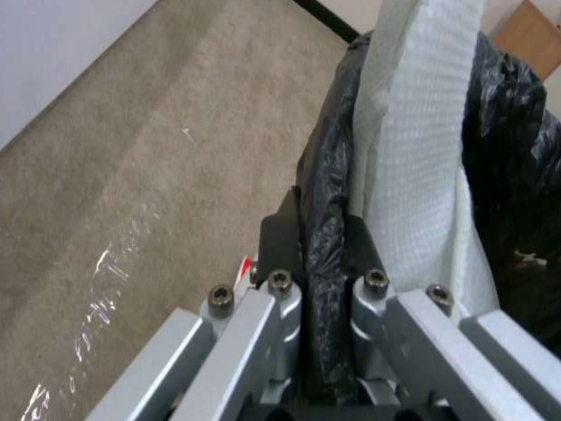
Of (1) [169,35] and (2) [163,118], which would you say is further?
(1) [169,35]

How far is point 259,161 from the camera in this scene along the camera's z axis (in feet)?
2.315

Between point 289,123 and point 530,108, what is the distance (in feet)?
2.248

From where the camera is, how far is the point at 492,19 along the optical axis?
112.5cm

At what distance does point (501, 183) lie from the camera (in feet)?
0.620

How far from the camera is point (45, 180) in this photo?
0.471 metres

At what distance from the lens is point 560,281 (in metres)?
0.189

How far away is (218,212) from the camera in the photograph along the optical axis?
592 mm

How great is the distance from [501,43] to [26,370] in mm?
1505

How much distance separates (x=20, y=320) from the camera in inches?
15.05

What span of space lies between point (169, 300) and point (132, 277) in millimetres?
62

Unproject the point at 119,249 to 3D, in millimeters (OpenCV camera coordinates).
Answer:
(-261, 47, 475)

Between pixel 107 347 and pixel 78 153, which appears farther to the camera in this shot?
pixel 78 153

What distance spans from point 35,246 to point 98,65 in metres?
0.333

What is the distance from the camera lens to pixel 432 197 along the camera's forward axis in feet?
0.459

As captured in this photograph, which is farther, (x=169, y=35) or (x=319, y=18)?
(x=319, y=18)

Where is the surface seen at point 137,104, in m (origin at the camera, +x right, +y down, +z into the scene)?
(-0.302, -0.169, 0.621)

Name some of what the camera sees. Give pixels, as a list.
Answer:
- slipper (415, 146)
